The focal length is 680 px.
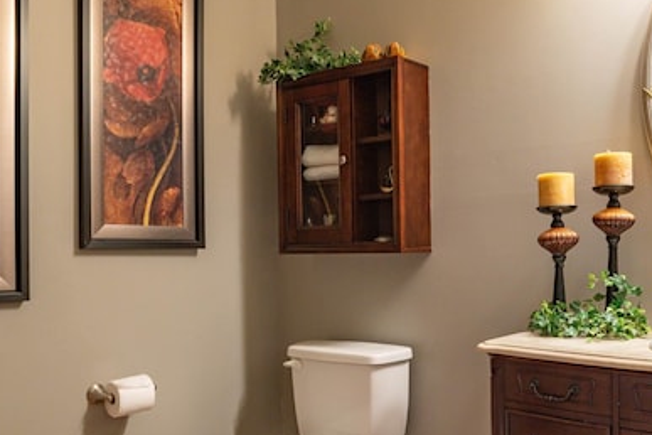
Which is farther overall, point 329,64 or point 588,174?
point 329,64

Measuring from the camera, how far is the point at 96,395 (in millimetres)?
2240

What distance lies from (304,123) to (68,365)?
113cm

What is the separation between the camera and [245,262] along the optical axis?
8.99ft

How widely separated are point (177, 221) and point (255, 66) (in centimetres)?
74

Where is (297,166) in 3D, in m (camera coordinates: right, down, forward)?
(-0.10, -0.19, 2.54)

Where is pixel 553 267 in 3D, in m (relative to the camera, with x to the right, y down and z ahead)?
(0.70, 0.15, 2.03)

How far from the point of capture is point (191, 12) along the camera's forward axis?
2.56 metres

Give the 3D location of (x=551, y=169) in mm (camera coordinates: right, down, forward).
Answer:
(696, -149, 2053)

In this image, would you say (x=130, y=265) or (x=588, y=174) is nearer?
(x=588, y=174)

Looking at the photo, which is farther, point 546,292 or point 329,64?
point 329,64

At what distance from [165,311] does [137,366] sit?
211 millimetres

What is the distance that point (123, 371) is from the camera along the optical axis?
233cm

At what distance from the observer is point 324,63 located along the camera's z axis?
247cm

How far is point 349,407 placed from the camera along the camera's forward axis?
230 cm

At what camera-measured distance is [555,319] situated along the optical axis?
179 cm

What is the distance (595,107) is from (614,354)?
0.81 metres

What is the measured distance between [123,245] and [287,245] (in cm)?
56

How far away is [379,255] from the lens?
2504 mm

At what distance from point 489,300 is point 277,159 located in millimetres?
1066

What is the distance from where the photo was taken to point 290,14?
285 cm
